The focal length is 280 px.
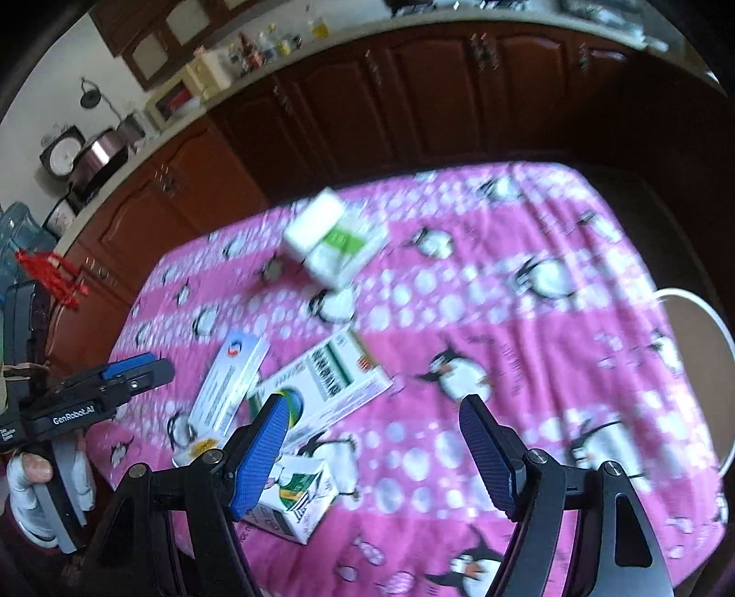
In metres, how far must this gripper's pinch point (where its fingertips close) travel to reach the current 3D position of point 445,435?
0.073

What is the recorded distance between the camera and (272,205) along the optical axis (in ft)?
4.591

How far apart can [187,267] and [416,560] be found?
1.746 ft

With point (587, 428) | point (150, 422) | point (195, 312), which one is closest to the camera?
point (587, 428)

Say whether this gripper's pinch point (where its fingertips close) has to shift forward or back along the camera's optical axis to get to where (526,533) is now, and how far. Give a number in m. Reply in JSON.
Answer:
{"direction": "back", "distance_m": 0.086}

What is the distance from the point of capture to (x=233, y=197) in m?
1.135

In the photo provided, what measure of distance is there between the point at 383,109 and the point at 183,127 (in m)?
0.852

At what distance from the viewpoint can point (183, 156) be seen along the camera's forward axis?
0.816 meters

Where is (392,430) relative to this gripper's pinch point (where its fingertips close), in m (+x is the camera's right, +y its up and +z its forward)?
(0.015, -0.036, 0.057)

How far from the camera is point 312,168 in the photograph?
118.8 centimetres

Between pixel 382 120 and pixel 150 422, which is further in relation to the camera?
pixel 382 120

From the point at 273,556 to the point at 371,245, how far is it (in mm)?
265

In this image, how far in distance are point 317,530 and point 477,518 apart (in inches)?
3.72

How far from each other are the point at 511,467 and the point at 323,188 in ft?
4.768

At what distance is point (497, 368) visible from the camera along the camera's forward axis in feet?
0.599

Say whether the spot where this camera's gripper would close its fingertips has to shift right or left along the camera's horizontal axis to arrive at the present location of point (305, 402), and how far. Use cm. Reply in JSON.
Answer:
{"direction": "left", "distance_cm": 4.6}

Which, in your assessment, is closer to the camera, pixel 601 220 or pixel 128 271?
pixel 601 220

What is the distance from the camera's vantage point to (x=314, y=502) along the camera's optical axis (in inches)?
5.63

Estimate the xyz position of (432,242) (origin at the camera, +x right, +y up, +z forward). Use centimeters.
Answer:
(6.1, 8.3, 26.6)

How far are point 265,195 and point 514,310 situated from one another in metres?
1.501

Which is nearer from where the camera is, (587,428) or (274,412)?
(274,412)

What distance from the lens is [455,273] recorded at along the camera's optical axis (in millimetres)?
239

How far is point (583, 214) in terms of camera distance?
0.214 metres

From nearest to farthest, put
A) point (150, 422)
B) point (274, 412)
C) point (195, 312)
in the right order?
point (274, 412), point (150, 422), point (195, 312)

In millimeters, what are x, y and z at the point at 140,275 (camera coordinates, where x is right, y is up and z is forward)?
(-788, 174, 724)

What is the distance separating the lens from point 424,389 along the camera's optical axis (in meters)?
0.195

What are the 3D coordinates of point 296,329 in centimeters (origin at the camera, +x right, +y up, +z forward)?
(-7.1, -0.3, 26.6)
